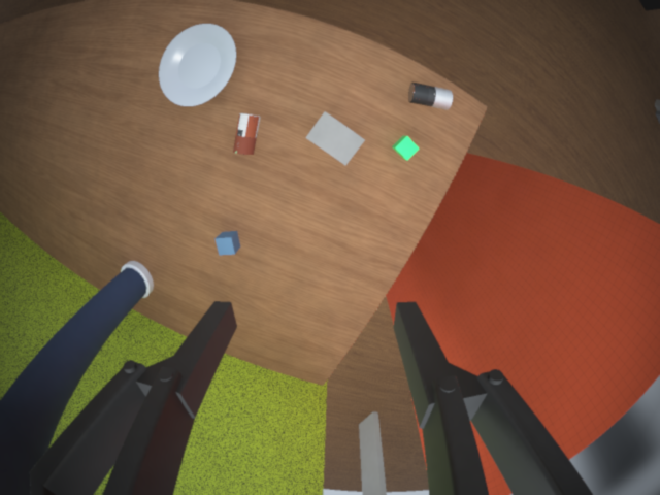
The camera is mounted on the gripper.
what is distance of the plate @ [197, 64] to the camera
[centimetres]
32.4
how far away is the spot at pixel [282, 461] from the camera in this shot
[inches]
15.9
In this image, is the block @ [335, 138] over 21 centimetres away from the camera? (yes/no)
Yes
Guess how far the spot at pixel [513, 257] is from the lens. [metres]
0.558
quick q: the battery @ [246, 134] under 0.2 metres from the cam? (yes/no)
No
